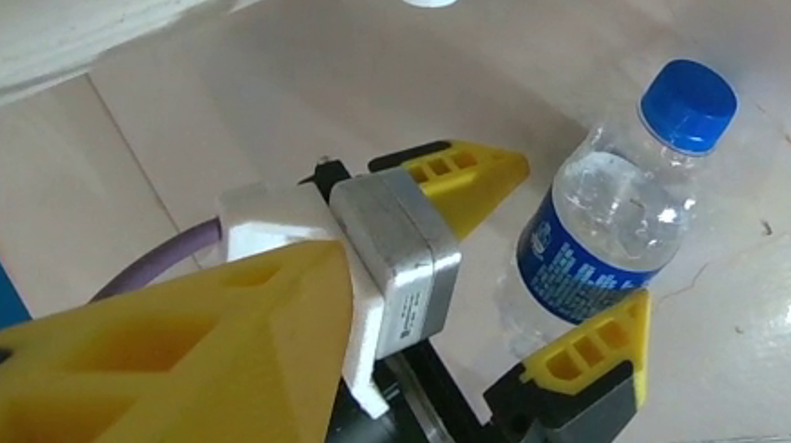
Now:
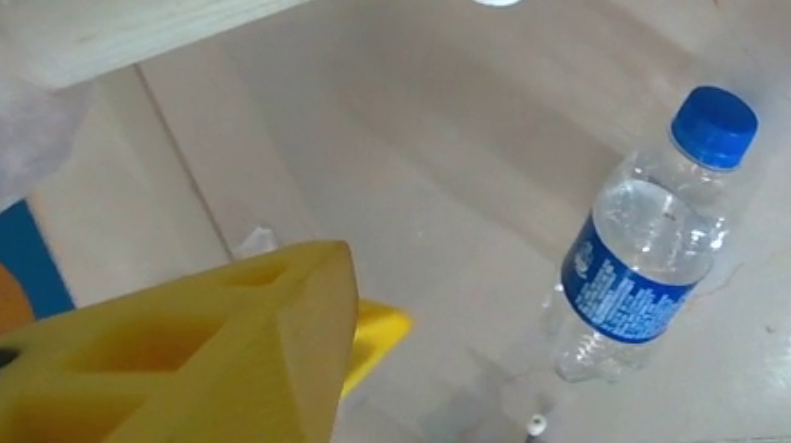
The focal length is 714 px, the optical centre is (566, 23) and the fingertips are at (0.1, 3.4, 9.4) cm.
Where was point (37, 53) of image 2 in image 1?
out of view
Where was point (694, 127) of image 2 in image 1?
[666, 107]
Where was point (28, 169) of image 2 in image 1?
out of view
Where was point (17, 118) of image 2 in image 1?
out of view
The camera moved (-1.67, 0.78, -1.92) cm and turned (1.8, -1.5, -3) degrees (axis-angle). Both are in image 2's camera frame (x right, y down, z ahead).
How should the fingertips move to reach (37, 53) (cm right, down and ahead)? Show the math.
In image 1: out of view, so can't triangulate
Estimated depth ≈ 21.8 cm
Right of the camera ≈ -16.4 cm
Down from the camera ≈ 0.9 cm
From the fingertips = (right, down, depth) - fingertips = (-16.4, 0.9, 21.8) - (0.1, 3.4, 9.4) = (-16.5, -2.5, 12.4) cm
Between the fingers? no
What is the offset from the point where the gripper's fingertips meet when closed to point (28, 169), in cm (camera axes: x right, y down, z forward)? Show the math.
In image 1: out of view, so can't triangulate
Estimated depth ≈ 24.2 cm
Right of the camera ≈ -18.5 cm
Down from the camera ≈ 5.0 cm
From the fingertips = (right, down, depth) - fingertips = (-18.5, 5.0, 24.2) - (0.1, 3.4, 9.4) = (-18.6, 1.6, 14.8) cm
Between the fingers? no
